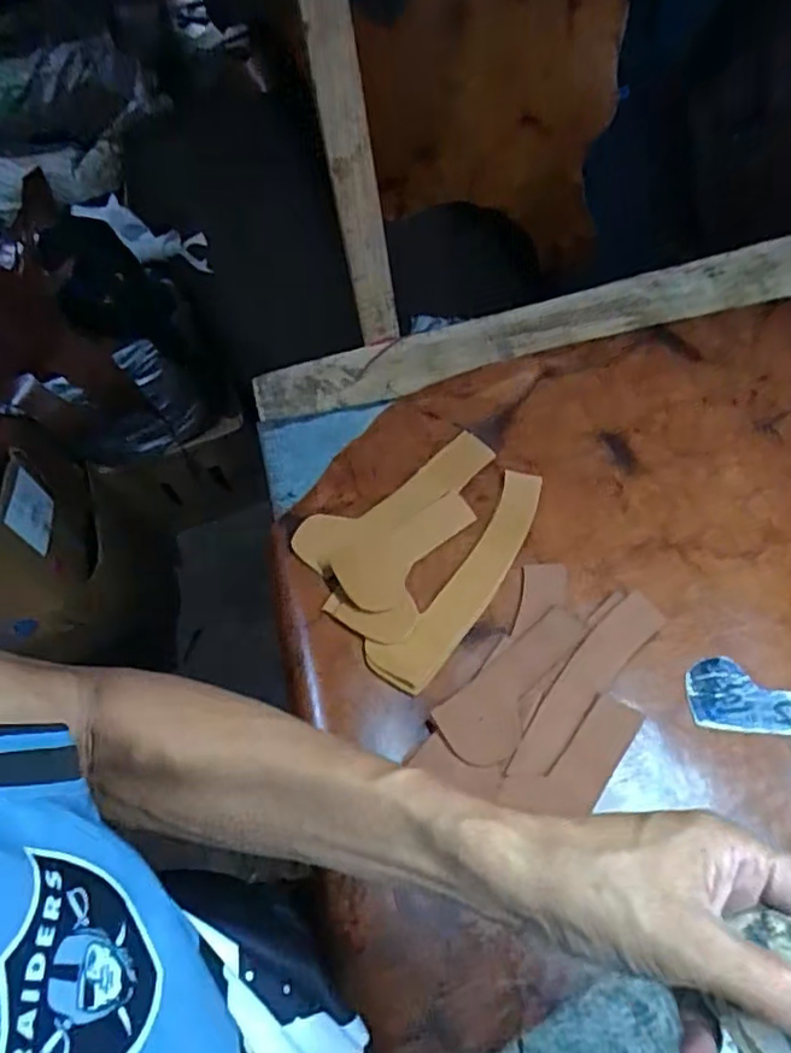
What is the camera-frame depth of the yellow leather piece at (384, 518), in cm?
59.5
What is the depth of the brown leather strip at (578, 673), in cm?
50.0
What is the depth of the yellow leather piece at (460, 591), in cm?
55.7
